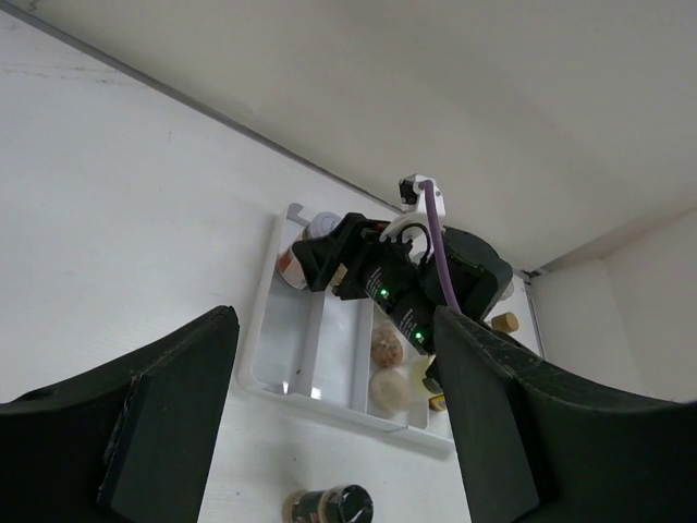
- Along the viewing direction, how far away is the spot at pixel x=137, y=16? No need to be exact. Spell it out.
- five hundred twenty millimetres
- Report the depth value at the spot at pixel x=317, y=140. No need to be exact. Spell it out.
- six hundred eighty-two millimetres
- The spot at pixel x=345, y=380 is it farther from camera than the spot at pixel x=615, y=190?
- no
